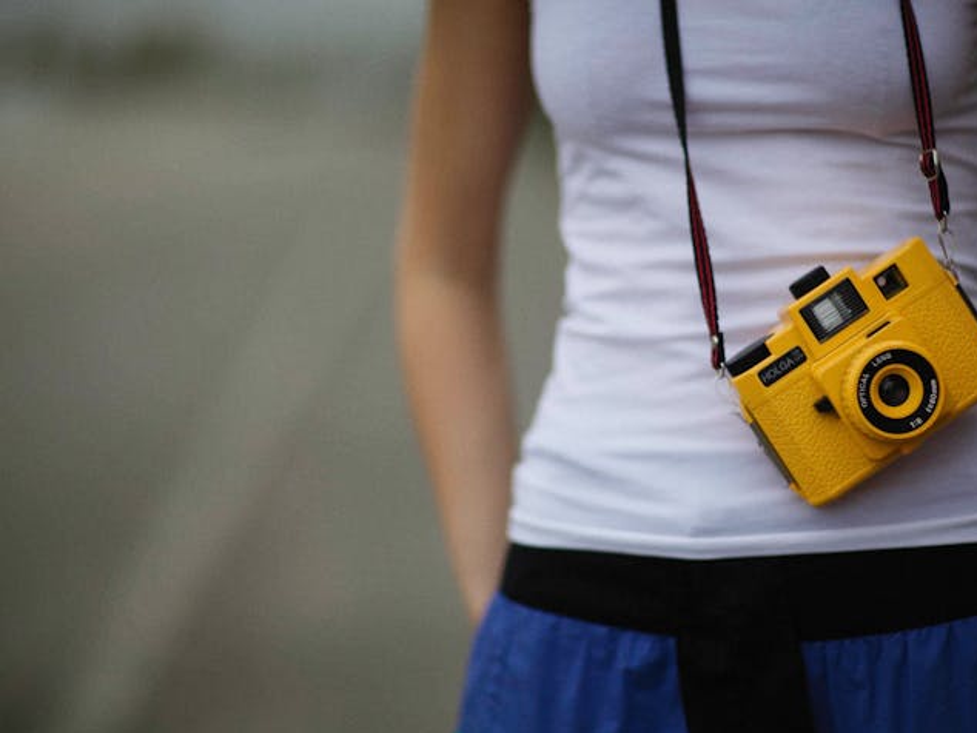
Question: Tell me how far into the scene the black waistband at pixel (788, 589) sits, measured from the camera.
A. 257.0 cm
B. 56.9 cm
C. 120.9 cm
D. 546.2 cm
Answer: C

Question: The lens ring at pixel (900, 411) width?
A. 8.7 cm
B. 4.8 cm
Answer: B

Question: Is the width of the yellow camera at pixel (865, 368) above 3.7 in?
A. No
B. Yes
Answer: B

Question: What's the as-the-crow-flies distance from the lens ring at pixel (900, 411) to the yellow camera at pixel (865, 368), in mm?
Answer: 30 mm

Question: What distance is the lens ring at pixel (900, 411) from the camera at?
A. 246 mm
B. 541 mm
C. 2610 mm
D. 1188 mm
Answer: D

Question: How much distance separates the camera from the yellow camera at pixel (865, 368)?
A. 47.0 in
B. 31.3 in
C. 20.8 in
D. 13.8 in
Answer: A

